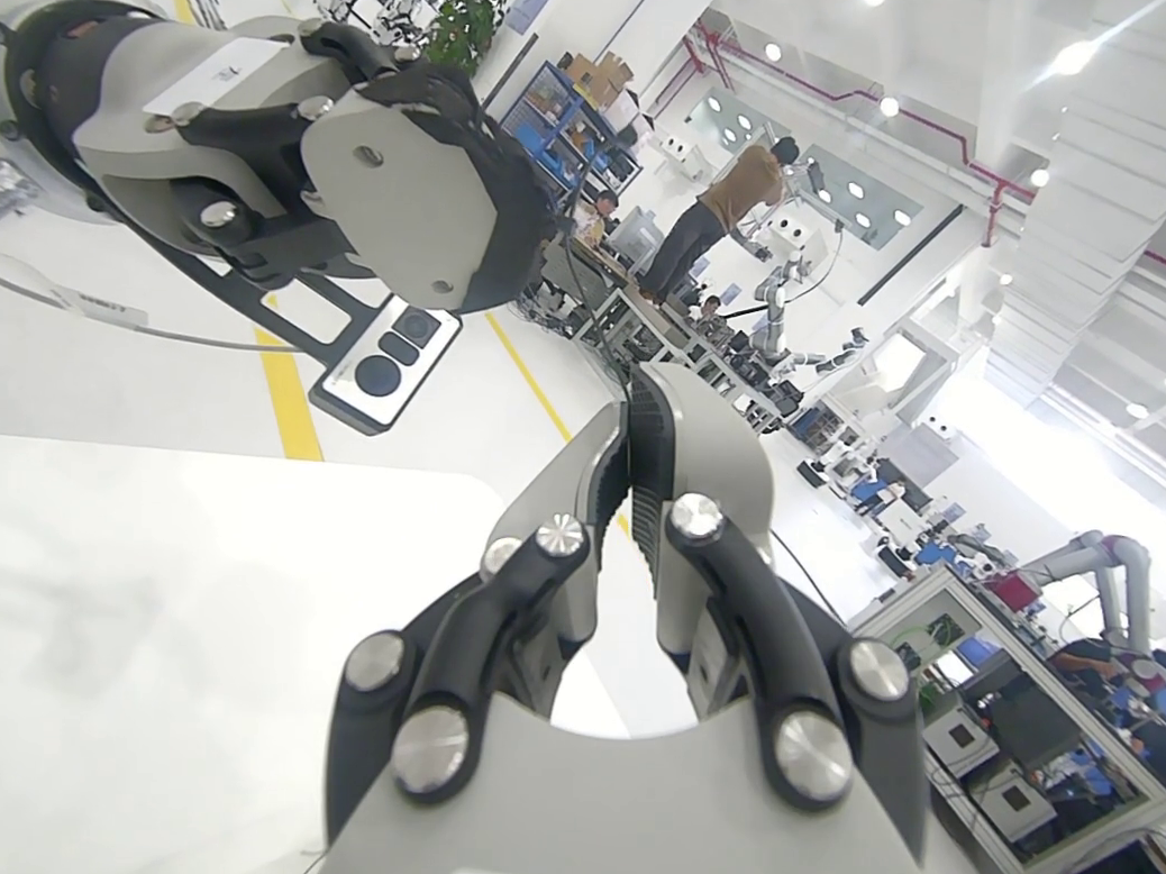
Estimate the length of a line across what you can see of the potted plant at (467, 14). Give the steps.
Real size ~ 54.6 cm
Endpoints: (442, 4), (497, 27)
Size in the image = sqrt((497 - 442)**2 + (27 - 4)**2) = 60 px
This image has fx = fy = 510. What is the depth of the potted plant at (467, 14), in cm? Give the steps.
Distance = focal length * real size / size in the image = 510 * 54.6 / 60 = 464.1 cm
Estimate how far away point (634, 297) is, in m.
4.177
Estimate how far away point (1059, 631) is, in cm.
302.5
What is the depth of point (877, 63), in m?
5.183
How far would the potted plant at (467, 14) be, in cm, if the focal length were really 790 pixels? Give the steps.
Distance = focal length * real size / size in the image = 790 * 54.6 / 60 = 718.9 cm
